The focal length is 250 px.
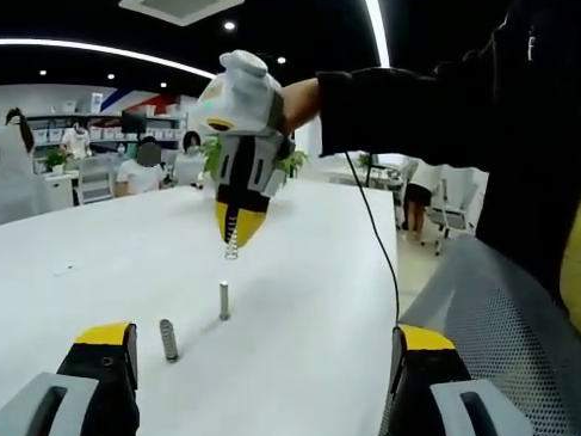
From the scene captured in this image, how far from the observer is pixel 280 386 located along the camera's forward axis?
0.229m

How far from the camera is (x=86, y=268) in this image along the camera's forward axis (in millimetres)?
393

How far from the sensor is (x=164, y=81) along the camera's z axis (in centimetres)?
498.4

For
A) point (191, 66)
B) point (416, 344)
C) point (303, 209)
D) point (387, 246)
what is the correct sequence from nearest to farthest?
1. point (416, 344)
2. point (387, 246)
3. point (303, 209)
4. point (191, 66)

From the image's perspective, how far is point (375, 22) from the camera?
2041 mm

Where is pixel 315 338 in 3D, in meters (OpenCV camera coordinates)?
(0.036, 0.163, 0.313)

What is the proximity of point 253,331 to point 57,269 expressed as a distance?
17.32 inches

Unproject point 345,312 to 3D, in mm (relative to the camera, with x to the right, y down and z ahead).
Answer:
(89, 150, 378)

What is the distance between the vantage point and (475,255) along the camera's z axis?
26.0cm

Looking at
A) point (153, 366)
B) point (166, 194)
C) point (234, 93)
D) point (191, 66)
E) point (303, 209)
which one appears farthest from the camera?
point (191, 66)

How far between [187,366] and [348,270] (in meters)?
0.379

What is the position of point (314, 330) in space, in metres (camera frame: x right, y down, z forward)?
(0.036, 0.158, 0.331)

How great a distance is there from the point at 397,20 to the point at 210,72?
378.5cm

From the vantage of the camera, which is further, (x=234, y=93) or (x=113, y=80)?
(x=113, y=80)

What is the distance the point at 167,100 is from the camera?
18.092 feet

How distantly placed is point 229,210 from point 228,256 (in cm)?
5.4

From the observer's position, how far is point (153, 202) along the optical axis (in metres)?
1.009

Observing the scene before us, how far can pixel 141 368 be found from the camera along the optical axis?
213mm

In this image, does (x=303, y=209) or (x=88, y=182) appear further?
(x=88, y=182)

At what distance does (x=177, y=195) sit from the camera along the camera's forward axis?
120.1 cm

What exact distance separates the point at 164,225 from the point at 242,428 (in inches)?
26.86

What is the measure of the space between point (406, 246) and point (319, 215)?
2.465 m

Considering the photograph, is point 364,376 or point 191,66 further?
point 191,66
